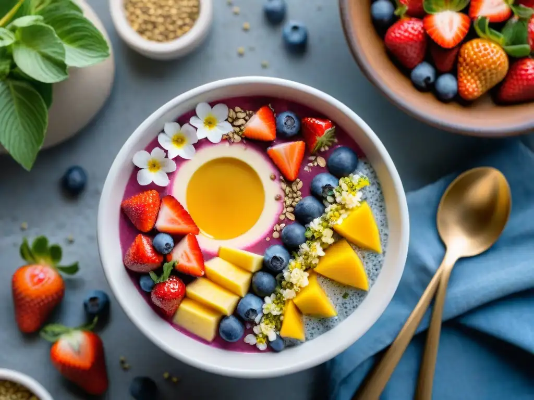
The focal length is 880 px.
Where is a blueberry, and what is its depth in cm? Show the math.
Position in the image: (342, 161)
Edge pixels: (330, 173), (353, 151)
Apparent span = √((353 − 330)² + (173 − 151)²) = 32 px
Physical span ≈ 1.6 cm
Depth = focal length × physical span ÷ apparent span = 880 × 1.6 ÷ 32 = 44.0 cm
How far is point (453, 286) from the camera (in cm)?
48.4
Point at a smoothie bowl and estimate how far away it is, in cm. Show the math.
Position in the image: (253, 228)
Edge pixels: (97, 224), (407, 230)
Apparent span = √((407 − 97)² + (230 − 224)²) = 310 px
Physical span ≈ 15.9 cm
Depth = focal length × physical span ÷ apparent span = 880 × 15.9 ÷ 310 = 45.1 cm
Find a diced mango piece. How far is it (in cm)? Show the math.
Position in the image: (342, 265)
Edge pixels: (325, 251), (368, 285)
Apparent span = √((368 − 325)² + (285 − 251)²) = 55 px
Physical span ≈ 2.8 cm
Depth = focal length × physical span ÷ apparent span = 880 × 2.8 ÷ 55 = 44.8 cm
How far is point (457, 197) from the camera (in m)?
0.488
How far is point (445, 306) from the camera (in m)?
0.479
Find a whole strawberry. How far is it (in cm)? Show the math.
Position in the image: (38, 283)
Edge pixels: (27, 332), (47, 240)
Apparent span = √((47 − 27)² + (332 − 240)²) = 94 px
Physical span ≈ 5.3 cm
Depth = focal length × physical span ÷ apparent span = 880 × 5.3 ÷ 94 = 49.6 cm
